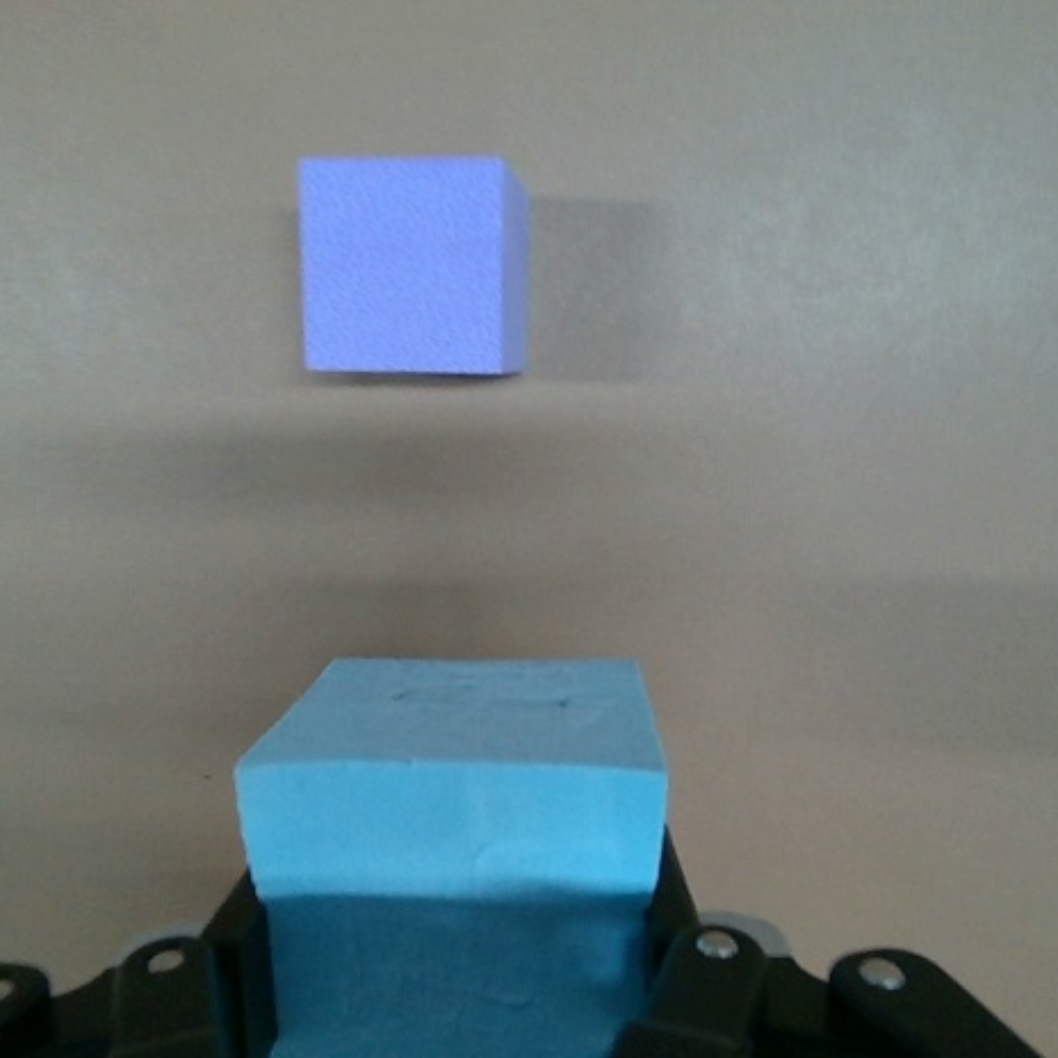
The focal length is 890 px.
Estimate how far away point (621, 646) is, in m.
0.33
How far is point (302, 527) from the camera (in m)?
0.34
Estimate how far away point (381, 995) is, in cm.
12.6
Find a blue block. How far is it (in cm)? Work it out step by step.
Position in the image: (413, 245)
Endpoints: (413, 158), (413, 372)
Size in pixels = 372 - 158 = 214 px
Physical size ≈ 6.0 cm
Distance = focal length * physical size / size in pixels = 890 * 6.0 / 214 = 25.0 cm
